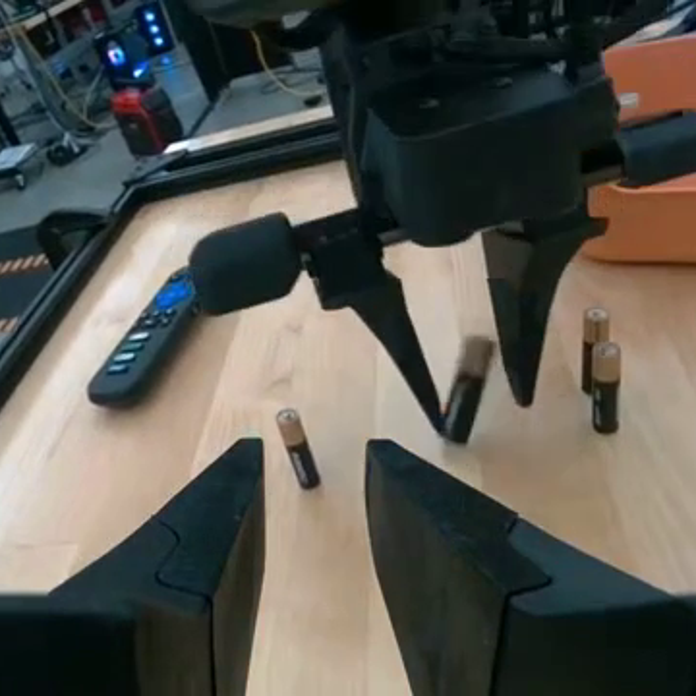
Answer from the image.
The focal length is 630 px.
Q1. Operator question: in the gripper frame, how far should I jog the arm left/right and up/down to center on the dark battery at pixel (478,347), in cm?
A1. The alignment correction needed for the dark battery at pixel (478,347) in the gripper's frame is 8.9 centimeters to the right and 4.4 centimeters down.

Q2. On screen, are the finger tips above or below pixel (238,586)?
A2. In the photo, the finger tips are above pixel (238,586).

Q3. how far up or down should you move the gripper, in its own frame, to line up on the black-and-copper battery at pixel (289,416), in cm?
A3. For the arm to point straight at the black-and-copper battery at pixel (289,416), its up/down shift in the gripper's frame is 6.3 centimeters down.

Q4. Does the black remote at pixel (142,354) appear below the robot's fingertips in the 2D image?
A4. No.

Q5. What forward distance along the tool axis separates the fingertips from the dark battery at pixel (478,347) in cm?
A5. Approx. 18.8 centimeters.

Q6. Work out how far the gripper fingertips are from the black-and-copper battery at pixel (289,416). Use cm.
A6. roughly 16.3 centimeters

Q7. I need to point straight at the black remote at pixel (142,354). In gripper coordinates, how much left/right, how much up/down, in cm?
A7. The sideways and vertical offset from the gripper's axis to the black remote at pixel (142,354) is 8.9 centimeters to the left and 7.5 centimeters down.

